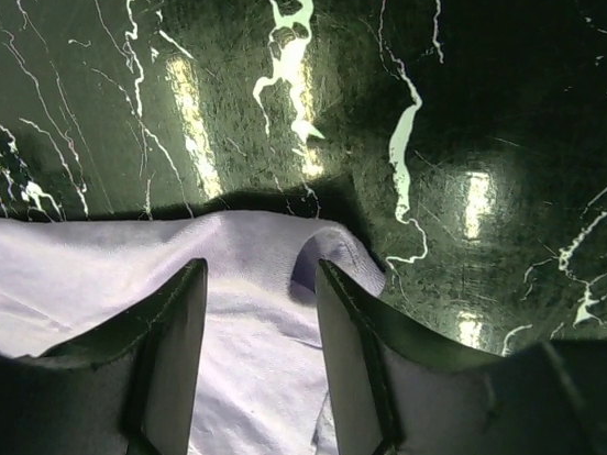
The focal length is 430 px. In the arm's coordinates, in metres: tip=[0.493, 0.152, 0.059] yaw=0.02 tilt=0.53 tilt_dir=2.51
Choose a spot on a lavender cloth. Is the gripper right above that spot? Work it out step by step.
Lavender cloth: at (14, 287)
Spot straight below the gripper: (308, 202)
Offset right in the image ≈ -0.229 m
Offset up in the image ≈ -0.125 m
Image right, in the arm's axes = (cos(yaw), sin(yaw)) = (cos(0.02), sin(0.02)) = (1.000, 0.020)
Image up, in the arm's axes = (-sin(yaw), cos(yaw)) = (-0.020, 1.000)
Move = offset right * image right + offset up * image up = -0.229 * (1.000, 0.020) + (-0.125) * (-0.020, 1.000) = (-0.227, -0.130) m
New position = tip + move = (0.493, 0.152) + (-0.227, -0.130) = (0.266, 0.022) m
Distance to move = sqrt((-0.227)^2 + (-0.130)^2) = 0.262 m
Lined up (within 0.02 m)? 0.262 >= 0.02, so no
